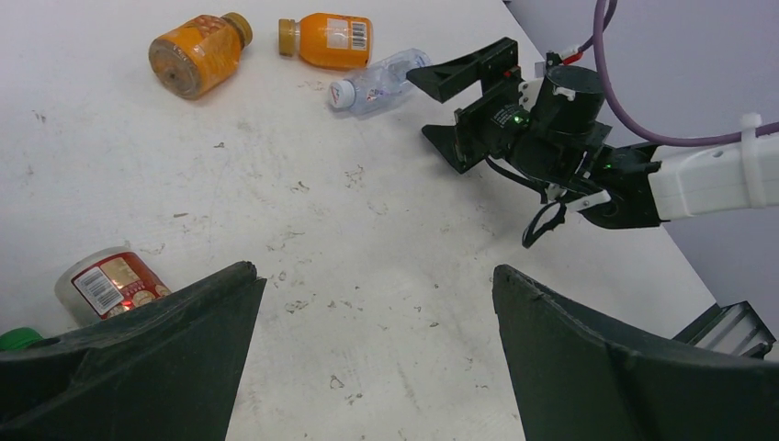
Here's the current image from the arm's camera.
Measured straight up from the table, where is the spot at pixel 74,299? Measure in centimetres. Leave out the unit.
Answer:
4.3
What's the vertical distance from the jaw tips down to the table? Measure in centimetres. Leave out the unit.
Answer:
24.3
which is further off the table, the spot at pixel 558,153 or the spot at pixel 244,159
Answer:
spot at pixel 558,153
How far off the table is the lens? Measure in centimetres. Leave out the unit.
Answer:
37.4
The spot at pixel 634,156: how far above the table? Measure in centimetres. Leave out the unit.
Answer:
19.7
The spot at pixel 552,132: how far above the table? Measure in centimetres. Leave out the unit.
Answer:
17.0
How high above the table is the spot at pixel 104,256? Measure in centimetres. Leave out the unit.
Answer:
5.3
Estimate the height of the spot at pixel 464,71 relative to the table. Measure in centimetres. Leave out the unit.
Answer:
13.4
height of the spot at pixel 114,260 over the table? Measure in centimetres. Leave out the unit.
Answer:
5.2
